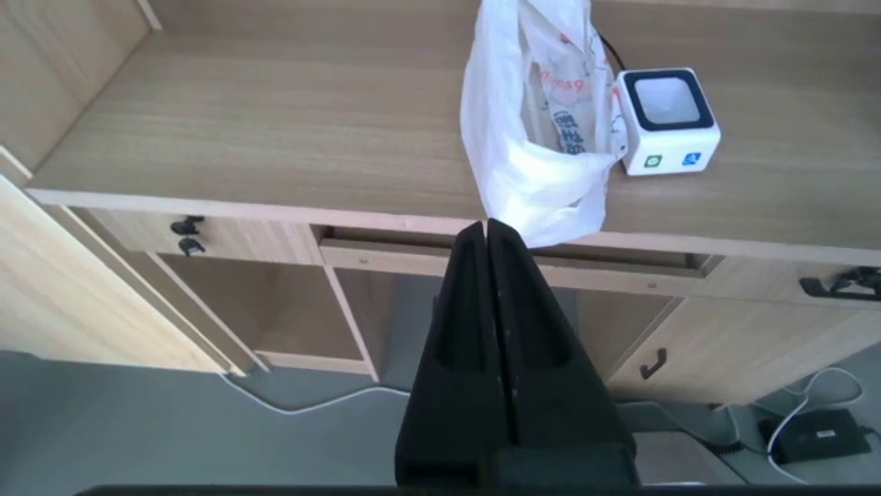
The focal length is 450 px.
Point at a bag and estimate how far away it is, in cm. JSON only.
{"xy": [540, 119], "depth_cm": 58.0}
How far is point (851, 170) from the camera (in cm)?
54.5
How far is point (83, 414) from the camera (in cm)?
112.7
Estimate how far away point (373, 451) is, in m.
1.07
